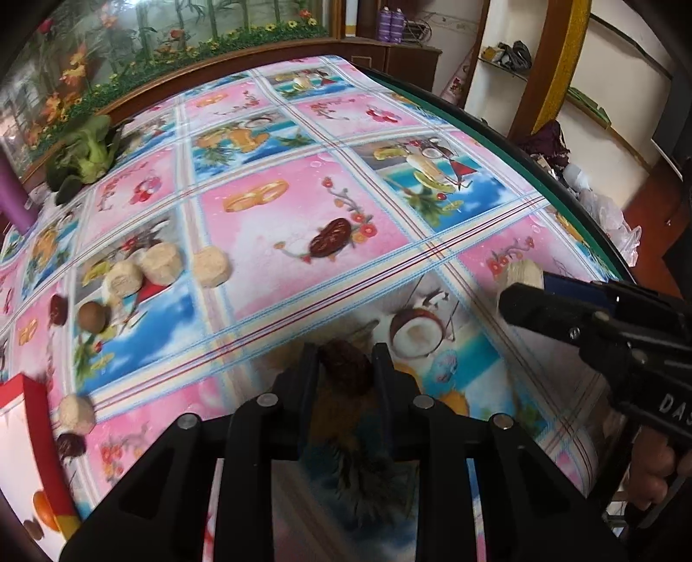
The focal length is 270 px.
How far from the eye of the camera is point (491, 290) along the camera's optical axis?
156 millimetres

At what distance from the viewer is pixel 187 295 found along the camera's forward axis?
5.74 inches

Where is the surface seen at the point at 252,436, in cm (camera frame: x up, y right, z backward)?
(-4.1, -2.5, -6.1)

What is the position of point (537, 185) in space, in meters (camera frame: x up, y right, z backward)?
(0.115, 0.225, -0.231)

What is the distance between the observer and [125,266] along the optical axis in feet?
0.43

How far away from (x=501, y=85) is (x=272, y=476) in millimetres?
1500

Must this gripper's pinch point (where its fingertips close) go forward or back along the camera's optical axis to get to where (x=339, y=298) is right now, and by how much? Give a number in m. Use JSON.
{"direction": "forward", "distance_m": 0.019}

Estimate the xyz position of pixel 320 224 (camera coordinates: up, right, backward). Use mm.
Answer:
(42, -15, -178)

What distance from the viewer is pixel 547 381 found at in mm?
120

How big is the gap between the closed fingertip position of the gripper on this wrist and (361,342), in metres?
0.01

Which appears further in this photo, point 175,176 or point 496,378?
point 175,176

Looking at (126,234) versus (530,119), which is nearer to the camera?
(126,234)

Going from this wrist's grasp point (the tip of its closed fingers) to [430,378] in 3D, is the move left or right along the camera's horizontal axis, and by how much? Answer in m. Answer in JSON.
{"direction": "right", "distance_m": 0.045}

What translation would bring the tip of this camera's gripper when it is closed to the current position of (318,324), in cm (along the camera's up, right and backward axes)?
(1.4, -1.3, -1.0)

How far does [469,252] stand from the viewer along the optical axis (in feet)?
0.56

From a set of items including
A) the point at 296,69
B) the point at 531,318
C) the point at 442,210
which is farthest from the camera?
the point at 296,69

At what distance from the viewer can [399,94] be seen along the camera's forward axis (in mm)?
338

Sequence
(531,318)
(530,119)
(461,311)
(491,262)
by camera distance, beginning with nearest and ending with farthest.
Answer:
(531,318), (461,311), (491,262), (530,119)

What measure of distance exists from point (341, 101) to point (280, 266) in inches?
11.17

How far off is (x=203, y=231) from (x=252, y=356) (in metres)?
0.10

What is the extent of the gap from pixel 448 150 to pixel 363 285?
0.20 metres

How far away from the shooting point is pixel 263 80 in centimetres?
34.0

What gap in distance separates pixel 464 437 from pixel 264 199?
193mm

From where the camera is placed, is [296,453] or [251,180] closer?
[296,453]

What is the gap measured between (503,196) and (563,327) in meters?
0.18

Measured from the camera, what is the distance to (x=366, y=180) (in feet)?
0.68

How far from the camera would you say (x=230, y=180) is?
202mm
